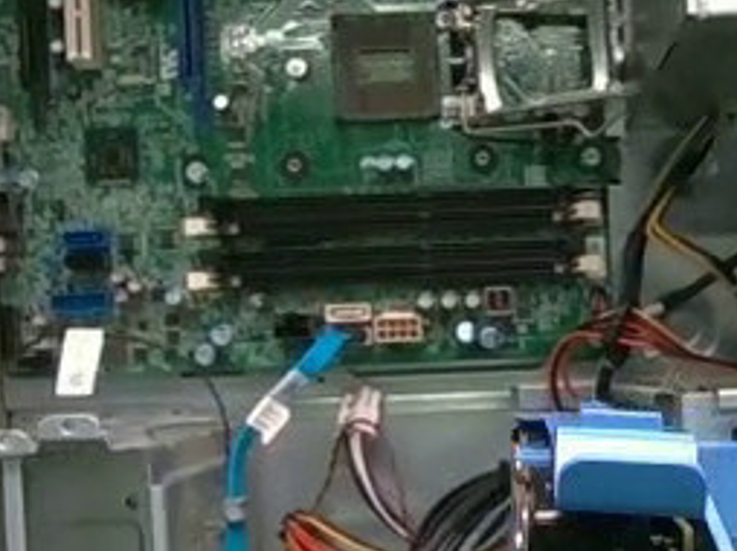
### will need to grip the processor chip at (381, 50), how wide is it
about 4 centimeters

